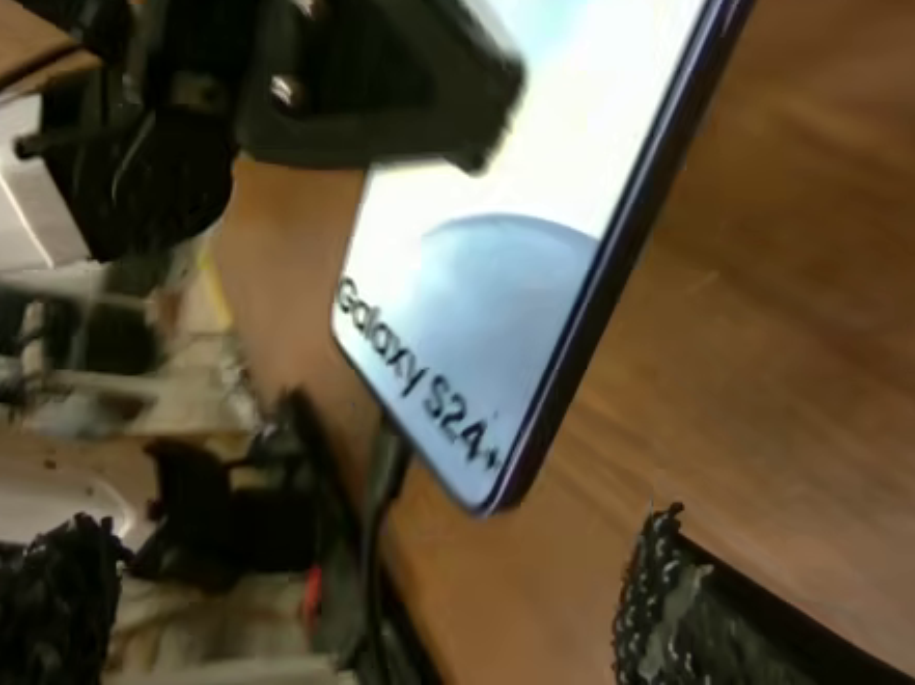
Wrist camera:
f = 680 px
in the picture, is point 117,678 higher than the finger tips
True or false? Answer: false
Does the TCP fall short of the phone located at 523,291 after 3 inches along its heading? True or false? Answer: false
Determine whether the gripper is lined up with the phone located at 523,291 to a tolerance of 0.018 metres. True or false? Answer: false
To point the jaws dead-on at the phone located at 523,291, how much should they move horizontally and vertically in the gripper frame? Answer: 0.9 inches right, 1.0 inches up
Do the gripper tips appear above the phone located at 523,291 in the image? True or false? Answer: false
